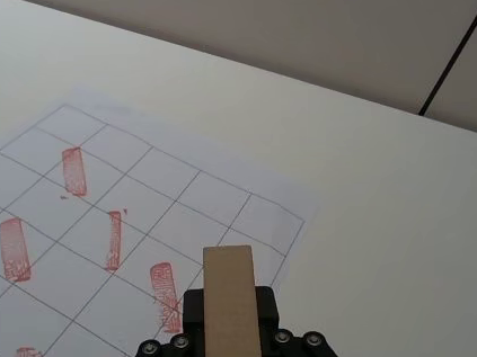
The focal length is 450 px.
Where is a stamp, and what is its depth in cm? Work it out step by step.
Position in the image: (229, 308)
Edge pixels: (204, 319), (257, 317)
Apparent size = √((257 - 204)² + (319 - 317)²) = 53 px
True size ≈ 1.8 cm
Distance from the camera = focal length · true size / apparent size = 450 · 1.8 / 53 = 15.3 cm
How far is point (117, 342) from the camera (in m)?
0.231
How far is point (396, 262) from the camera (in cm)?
29.4
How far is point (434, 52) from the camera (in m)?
0.374
